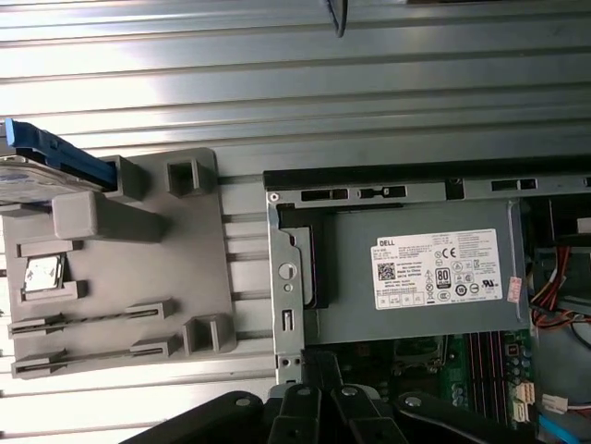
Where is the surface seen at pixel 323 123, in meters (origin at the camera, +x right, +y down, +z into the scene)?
(0.029, -0.108, 0.381)

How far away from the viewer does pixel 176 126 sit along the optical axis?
14.85 inches

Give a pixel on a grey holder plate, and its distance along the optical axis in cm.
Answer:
[121,269], 36.1 cm

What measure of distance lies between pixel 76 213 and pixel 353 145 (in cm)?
26.1

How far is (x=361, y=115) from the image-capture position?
0.382 metres

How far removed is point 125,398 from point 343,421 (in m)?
0.345

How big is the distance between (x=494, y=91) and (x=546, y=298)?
21.8 centimetres

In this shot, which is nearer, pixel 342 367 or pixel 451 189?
pixel 451 189

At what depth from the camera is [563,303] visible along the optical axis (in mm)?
327

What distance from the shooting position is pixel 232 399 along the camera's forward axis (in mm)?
105

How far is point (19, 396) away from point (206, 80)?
14.54 inches

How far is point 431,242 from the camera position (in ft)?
0.718

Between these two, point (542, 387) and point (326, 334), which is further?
point (542, 387)

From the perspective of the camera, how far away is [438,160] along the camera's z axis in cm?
38.0

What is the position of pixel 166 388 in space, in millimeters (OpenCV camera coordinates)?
(-130, 163, 365)

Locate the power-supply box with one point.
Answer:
[416, 269]

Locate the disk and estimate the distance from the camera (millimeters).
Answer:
(32,170), 247 millimeters

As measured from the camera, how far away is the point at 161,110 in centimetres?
37.8

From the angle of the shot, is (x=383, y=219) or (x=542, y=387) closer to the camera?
(x=383, y=219)

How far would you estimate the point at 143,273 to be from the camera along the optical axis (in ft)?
1.187
